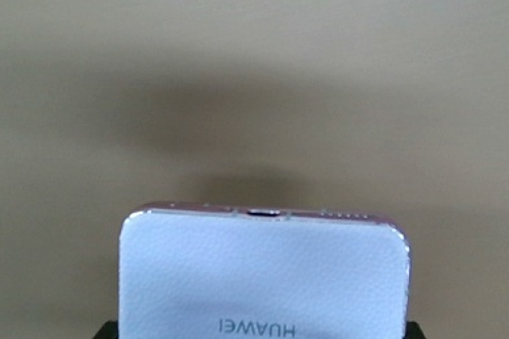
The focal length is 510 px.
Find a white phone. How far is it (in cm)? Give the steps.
Pixel: (265, 314)
Edges: (120, 329), (404, 329)
Span in the image = 404 - 120 = 284 px
Physical span ~ 7.2 cm
Distance from the camera = focal length * physical span / span in the image = 510 * 7.2 / 284 = 12.9 cm
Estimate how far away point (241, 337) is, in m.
0.13
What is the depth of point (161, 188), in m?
0.21
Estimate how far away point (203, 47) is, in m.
0.20
